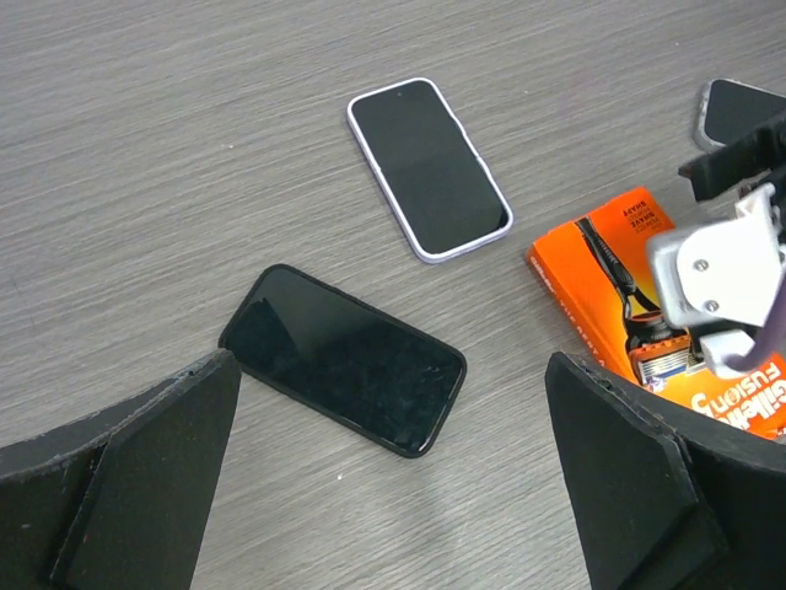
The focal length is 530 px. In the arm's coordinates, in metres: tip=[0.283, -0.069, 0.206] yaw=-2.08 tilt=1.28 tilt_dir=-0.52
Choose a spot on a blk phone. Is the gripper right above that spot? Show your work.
Blk phone: pixel (311, 341)
Where the gripper would land: (392, 449)
Offset right in the image ≈ -0.053 m
Offset up in the image ≈ 0.068 m
Image right, in the arm's axes = (cos(yaw), sin(yaw)) = (cos(-2.08), sin(-2.08)) = (-0.487, -0.873)
Image up, in the arm's axes = (-sin(yaw), cos(yaw)) = (0.873, -0.487)
Move = offset right * image right + offset up * image up = -0.053 * (-0.487, -0.873) + 0.068 * (0.873, -0.487) = (0.085, 0.013) m
Target = tip + move = (0.283, -0.069) + (0.085, 0.013) = (0.368, -0.056) m
Distance to move = sqrt(0.085^2 + 0.013^2) = 0.086 m
Lined up (within 0.02 m)? 0.086 >= 0.02, so no
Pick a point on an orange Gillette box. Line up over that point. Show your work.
Orange Gillette box: pixel (588, 261)
Where the gripper would land: (392, 449)
Offset right in the image ≈ 0.132 m
Offset up in the image ≈ 0.122 m
Image right, in the arm's axes = (cos(yaw), sin(yaw)) = (cos(-2.08), sin(-2.08)) = (-0.487, -0.873)
Image up, in the arm's axes = (-sin(yaw), cos(yaw)) = (0.873, -0.487)
Move = offset right * image right + offset up * image up = 0.132 * (-0.487, -0.873) + 0.122 * (0.873, -0.487) = (0.042, -0.175) m
Target = tip + move = (0.283, -0.069) + (0.042, -0.175) = (0.325, -0.244) m
Distance to move = sqrt(0.042^2 + (-0.175)^2) = 0.180 m
Lined up before the move (within 0.02 m)? 0.180 >= 0.02, so no
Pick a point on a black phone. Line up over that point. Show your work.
Black phone: pixel (737, 105)
Where the gripper would land: (392, 449)
Offset right in the image ≈ 0.282 m
Offset up in the image ≈ 0.276 m
Image right, in the arm's axes = (cos(yaw), sin(yaw)) = (cos(-2.08), sin(-2.08)) = (-0.487, -0.873)
Image up, in the arm's axes = (-sin(yaw), cos(yaw)) = (0.873, -0.487)
Move = offset right * image right + offset up * image up = 0.282 * (-0.487, -0.873) + 0.276 * (0.873, -0.487) = (0.104, -0.381) m
Target = tip + move = (0.283, -0.069) + (0.104, -0.381) = (0.387, -0.450) m
Distance to move = sqrt(0.104^2 + (-0.381)^2) = 0.395 m
Lined up before the move (within 0.02 m)? 0.395 >= 0.02, so no
